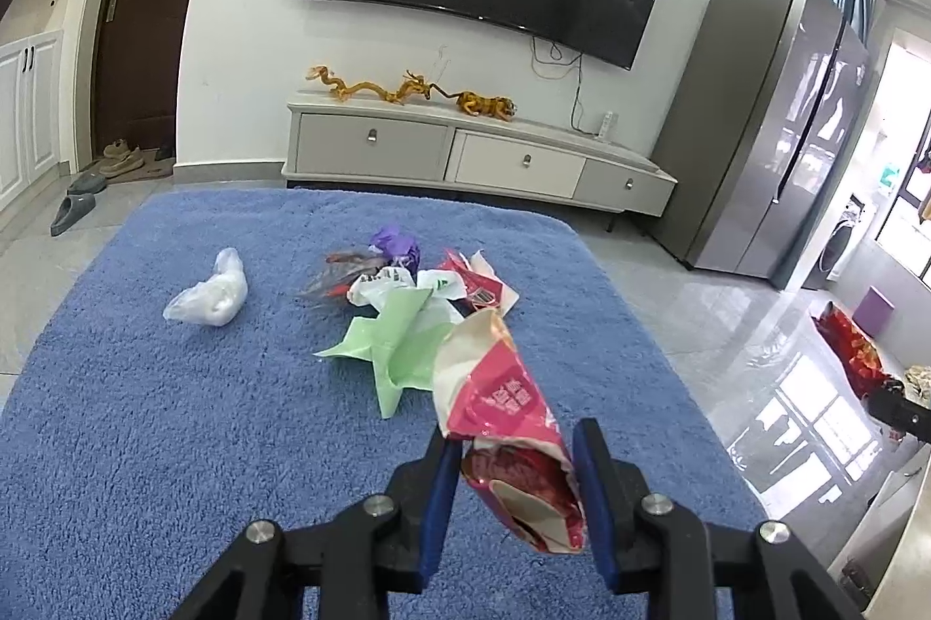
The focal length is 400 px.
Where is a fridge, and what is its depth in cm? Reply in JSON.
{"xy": [770, 93], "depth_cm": 135.5}
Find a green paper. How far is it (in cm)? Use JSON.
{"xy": [401, 350], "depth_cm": 23.8}
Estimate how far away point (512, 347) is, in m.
0.120
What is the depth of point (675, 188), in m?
1.962
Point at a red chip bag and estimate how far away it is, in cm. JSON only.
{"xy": [489, 403], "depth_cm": 10.7}
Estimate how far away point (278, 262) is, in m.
0.319
